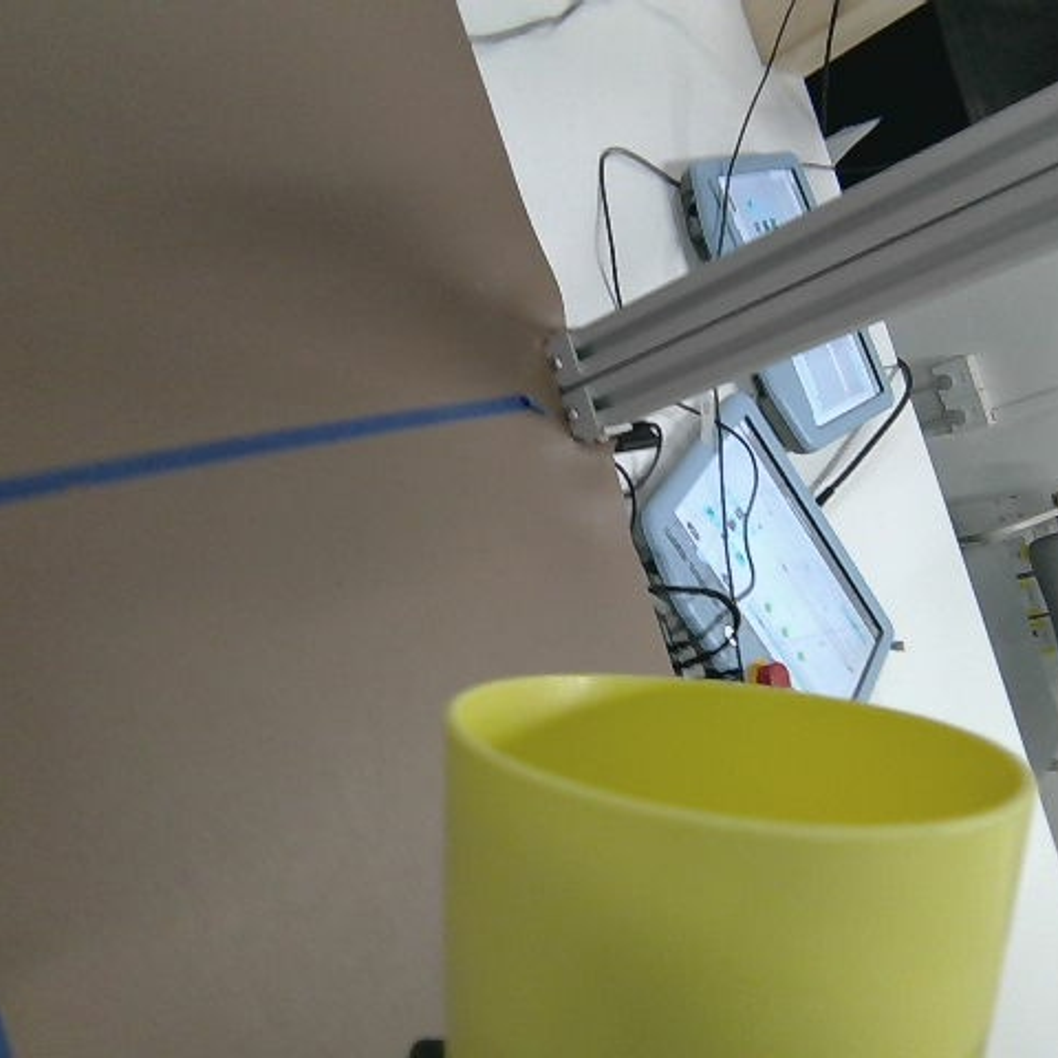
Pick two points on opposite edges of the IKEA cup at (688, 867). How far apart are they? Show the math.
Physical size ~ 6.3 cm
Endpoints: (448, 867), (1019, 867)
Apparent size = 1019 - 448 = 571 px
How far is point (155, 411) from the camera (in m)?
0.44
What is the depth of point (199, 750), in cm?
41.8
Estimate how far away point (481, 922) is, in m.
0.11
